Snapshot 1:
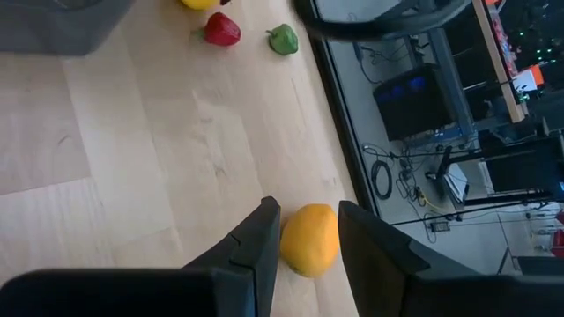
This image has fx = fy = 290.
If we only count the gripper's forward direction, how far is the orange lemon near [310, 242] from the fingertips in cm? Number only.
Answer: 12.4
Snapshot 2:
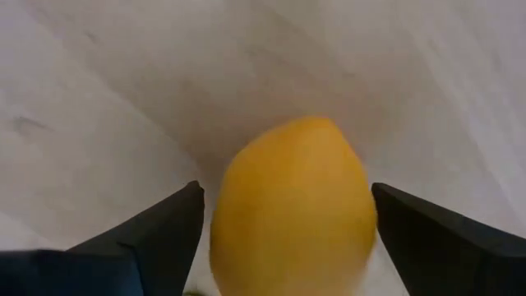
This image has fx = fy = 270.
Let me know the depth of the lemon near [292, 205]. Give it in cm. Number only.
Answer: 7.4
